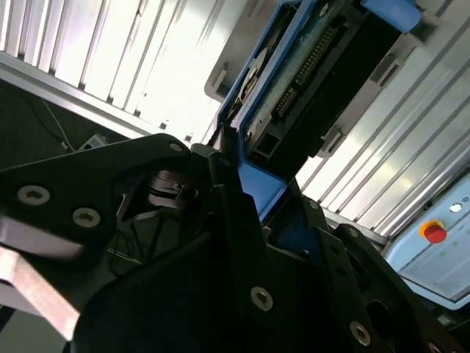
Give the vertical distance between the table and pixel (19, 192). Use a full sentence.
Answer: Relative to the table, the height of pixel (19, 192) is 34.9 centimeters.
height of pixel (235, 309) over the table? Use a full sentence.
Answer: Relative to the table, the height of pixel (235, 309) is 36.4 centimeters.
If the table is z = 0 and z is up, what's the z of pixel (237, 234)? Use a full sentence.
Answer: Measured up from the table, pixel (237, 234) is at 34.3 centimeters.
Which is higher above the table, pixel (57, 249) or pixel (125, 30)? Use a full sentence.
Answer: The one that's higher is pixel (57, 249).
